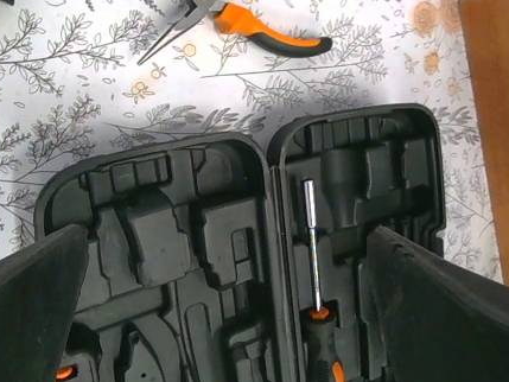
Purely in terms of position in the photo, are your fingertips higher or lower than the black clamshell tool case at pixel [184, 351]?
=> higher
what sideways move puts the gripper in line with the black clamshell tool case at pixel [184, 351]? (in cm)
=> left by 3.0 centimeters
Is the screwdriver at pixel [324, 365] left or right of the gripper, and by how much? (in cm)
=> right by 6.9 centimeters
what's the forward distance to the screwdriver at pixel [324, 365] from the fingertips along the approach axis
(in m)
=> approx. 0.029 meters
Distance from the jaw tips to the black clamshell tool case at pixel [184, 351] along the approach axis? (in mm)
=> approx. 24 millimeters
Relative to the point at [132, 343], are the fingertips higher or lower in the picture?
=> higher
